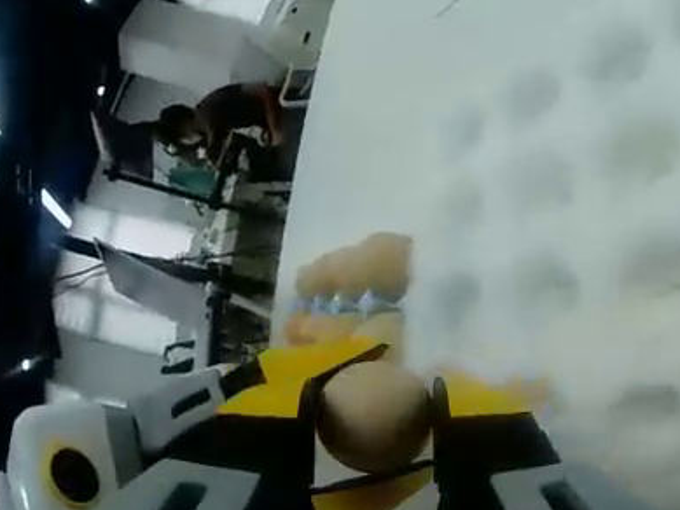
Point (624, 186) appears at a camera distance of 11 cm.
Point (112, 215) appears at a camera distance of 384 cm.
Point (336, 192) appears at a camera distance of 48 cm.
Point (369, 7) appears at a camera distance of 55 cm.
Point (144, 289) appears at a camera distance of 74 cm.
